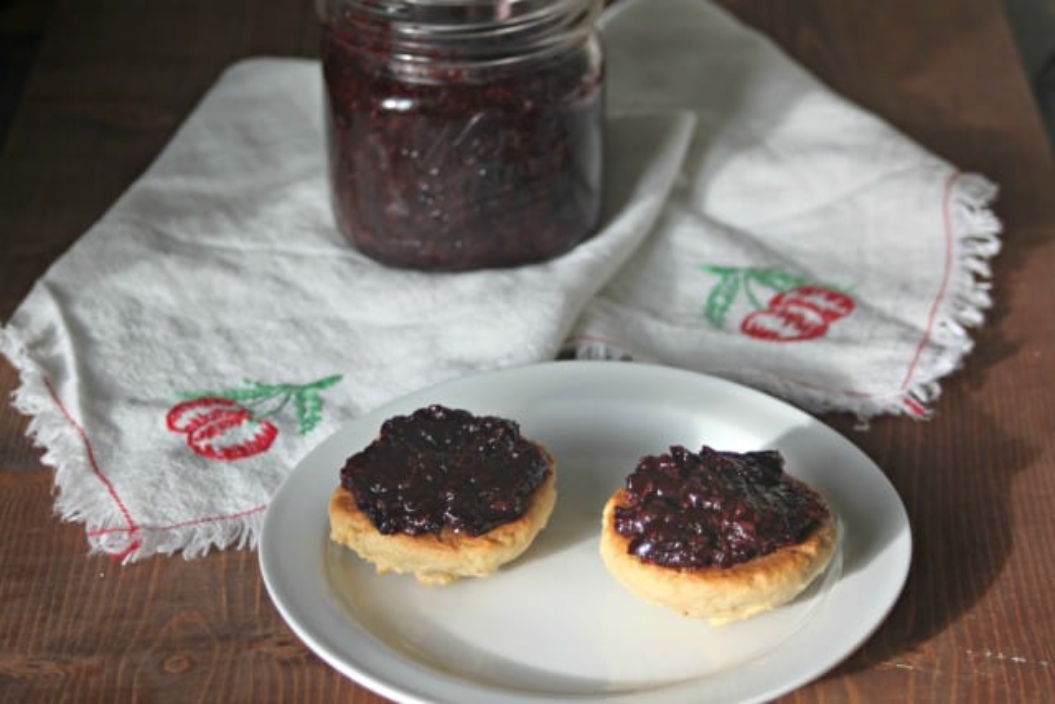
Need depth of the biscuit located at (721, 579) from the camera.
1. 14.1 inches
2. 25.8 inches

2

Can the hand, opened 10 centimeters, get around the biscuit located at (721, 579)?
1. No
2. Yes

2

